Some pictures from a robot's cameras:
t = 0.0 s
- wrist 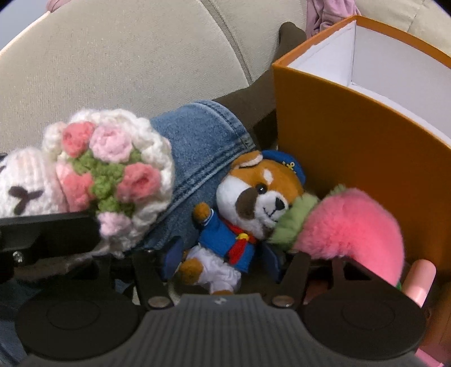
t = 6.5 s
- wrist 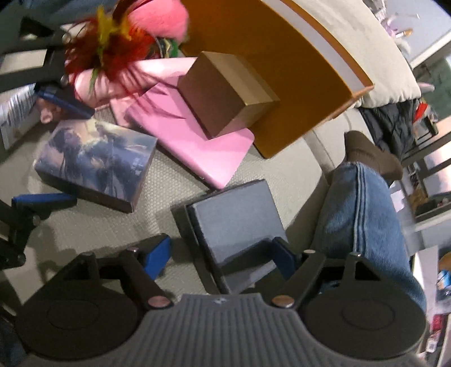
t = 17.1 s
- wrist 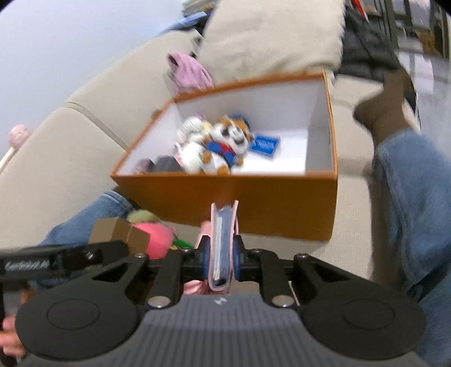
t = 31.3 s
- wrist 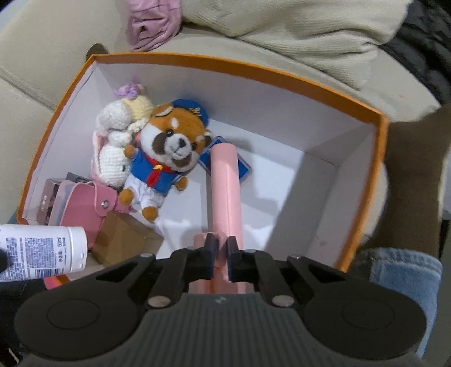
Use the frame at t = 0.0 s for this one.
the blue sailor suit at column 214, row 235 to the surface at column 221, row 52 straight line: 22.6 cm
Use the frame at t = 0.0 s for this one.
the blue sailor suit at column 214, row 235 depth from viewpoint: 13.9 cm
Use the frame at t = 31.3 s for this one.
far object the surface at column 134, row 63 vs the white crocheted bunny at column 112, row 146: the white crocheted bunny at column 112, row 146
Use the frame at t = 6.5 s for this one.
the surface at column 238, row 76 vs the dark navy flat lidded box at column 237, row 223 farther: the surface at column 238, row 76
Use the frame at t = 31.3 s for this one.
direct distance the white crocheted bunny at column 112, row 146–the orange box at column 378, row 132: 24.9 cm
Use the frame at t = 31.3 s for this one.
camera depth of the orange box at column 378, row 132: 10.6 cm
